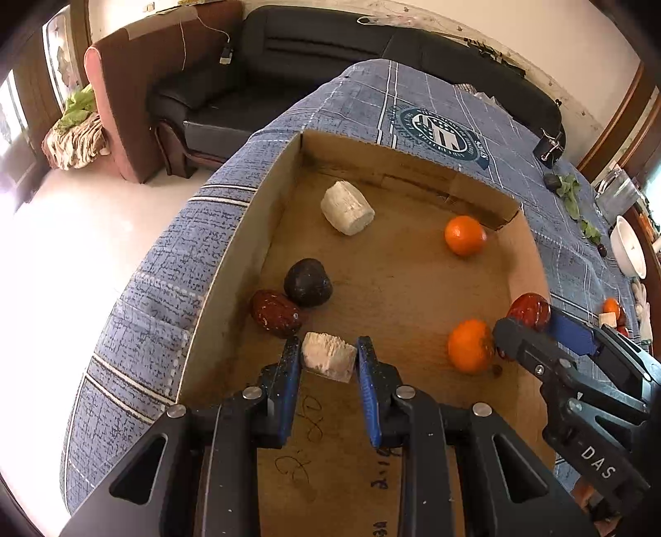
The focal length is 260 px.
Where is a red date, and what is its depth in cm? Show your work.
Pixel: (275, 312)
Opposite edges: (253, 295), (296, 330)
Size in the image = √((296 − 253)² + (330 − 295)²) = 55 px
Actual size ≈ 2.8 cm
Distance from the camera = focal length × actual size ÷ size in the image = 260 × 2.8 ÷ 55 = 13.2 cm
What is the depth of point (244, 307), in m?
0.129
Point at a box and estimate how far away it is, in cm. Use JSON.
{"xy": [265, 215], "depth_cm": 14.2}
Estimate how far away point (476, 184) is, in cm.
17.3
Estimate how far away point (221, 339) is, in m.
0.109
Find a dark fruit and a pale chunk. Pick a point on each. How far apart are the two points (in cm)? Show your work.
Dark fruit: pixel (308, 282), depth ≈ 12.9 cm
Pale chunk: pixel (329, 362), depth ≈ 10.4 cm
Offset in the image plane ≈ 3.5 cm
Depth offset = 12.9 − 10.4 = 2.5 cm
Total distance = √(offset in the image plane² + depth offset²) = √(3.5² + 2.5²) = 4.3 cm
